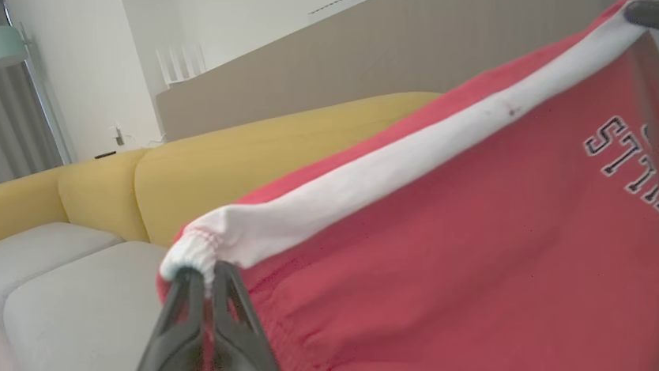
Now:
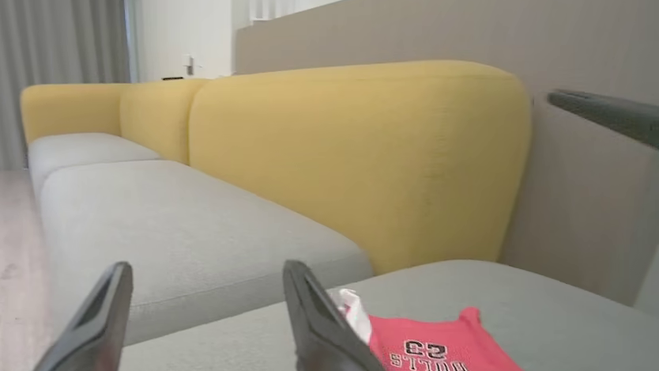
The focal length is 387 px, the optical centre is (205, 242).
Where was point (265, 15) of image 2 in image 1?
[180, 76]
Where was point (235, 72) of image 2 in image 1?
[166, 135]
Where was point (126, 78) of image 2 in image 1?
[57, 159]
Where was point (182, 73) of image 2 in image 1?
[113, 147]
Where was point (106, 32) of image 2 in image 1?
[24, 121]
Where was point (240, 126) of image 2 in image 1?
[192, 195]
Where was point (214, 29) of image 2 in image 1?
[133, 99]
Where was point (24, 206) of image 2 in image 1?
out of view
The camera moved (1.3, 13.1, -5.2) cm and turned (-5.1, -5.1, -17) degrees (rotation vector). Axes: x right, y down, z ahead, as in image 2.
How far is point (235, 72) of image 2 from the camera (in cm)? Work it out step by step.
In image 1: (166, 135)
Lens distortion: small
Without the rotation = (166, 135) rotated by (5.1, 5.1, 17) degrees = (238, 96)
Shift in y = 96 - 72 = 24 px
Pixels from centre = 96 - 242 = -146 px
Depth = (focal length * move down - pixels from centre * move ahead) / shift = (387 * 13.1 - (-146) * (-5.2)) / 24 = (5069.7 - 759.2) / 24 = 4310.5 / 24 = 179.6 cm
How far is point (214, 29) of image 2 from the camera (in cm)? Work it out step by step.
In image 1: (133, 99)
Lens distortion: small
Without the rotation = (133, 99) rotated by (5.1, 5.1, 17) degrees = (217, 50)
Shift in y = 50 - 29 = 21 px
Pixels from centre = 50 - 242 = -192 px
Depth = (focal length * move down - pixels from centre * move ahead) / shift = (387 * 13.1 - (-192) * (-5.2)) / 21 = (5069.7 - 998.4) / 21 = 4071.3 / 21 = 193.9 cm
